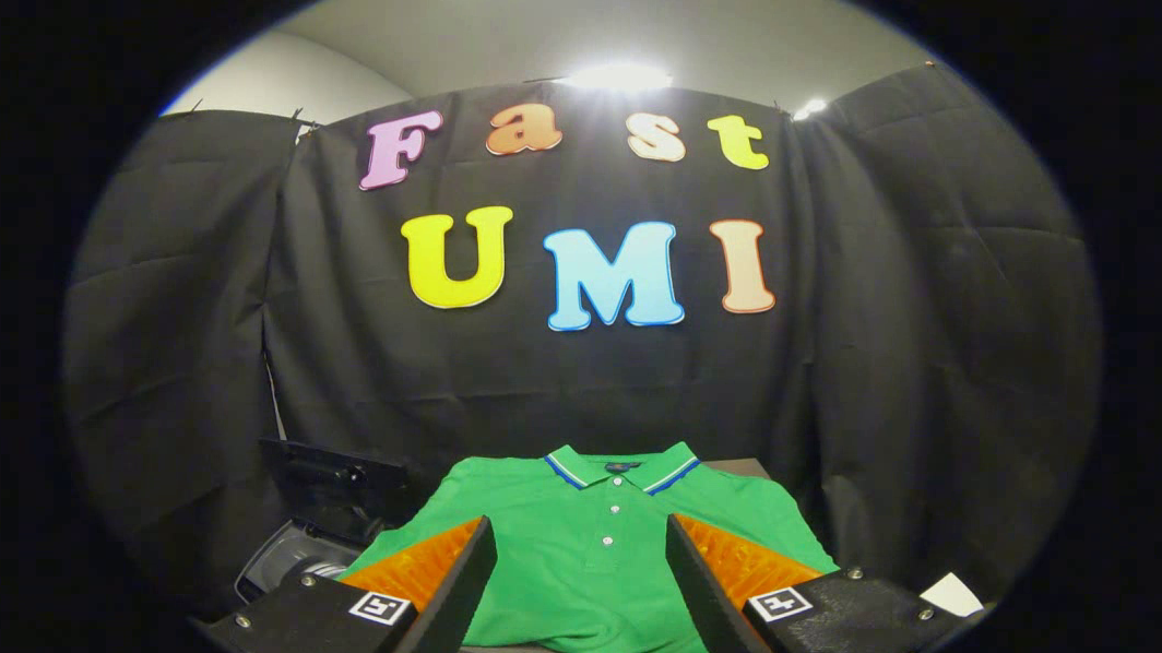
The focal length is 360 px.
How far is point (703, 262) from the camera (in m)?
0.87
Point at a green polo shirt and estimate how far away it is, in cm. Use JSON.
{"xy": [584, 600], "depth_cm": 20.4}
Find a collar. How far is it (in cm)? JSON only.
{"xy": [662, 469], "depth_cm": 37.1}
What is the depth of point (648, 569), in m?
0.23
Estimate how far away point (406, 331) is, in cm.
90.5
